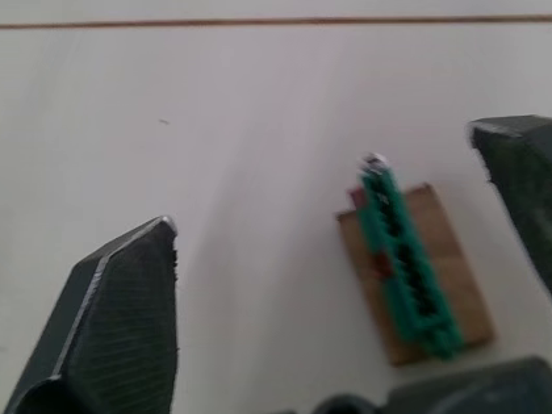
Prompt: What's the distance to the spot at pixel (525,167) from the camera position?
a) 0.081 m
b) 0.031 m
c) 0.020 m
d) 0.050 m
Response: a

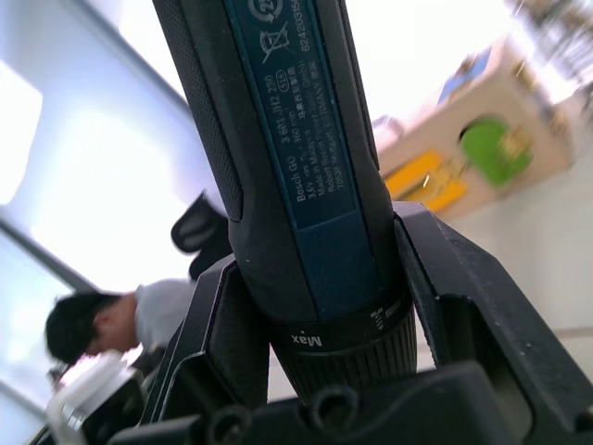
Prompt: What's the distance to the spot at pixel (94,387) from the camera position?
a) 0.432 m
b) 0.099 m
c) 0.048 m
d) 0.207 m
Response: d

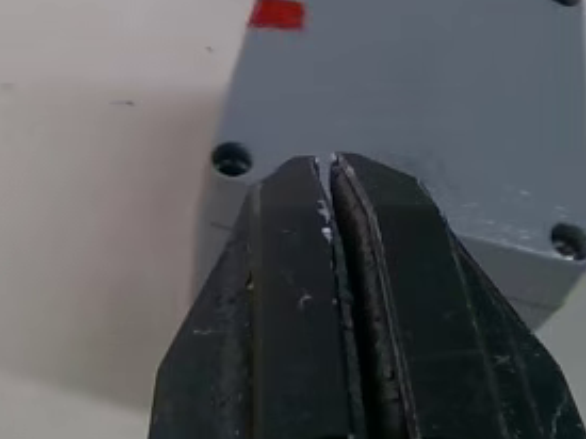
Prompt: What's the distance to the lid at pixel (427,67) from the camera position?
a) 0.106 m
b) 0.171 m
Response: b

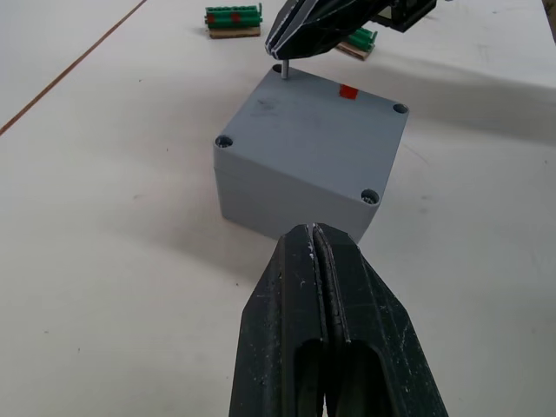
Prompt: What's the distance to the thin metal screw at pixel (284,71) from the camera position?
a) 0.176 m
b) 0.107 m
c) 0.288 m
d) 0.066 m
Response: a

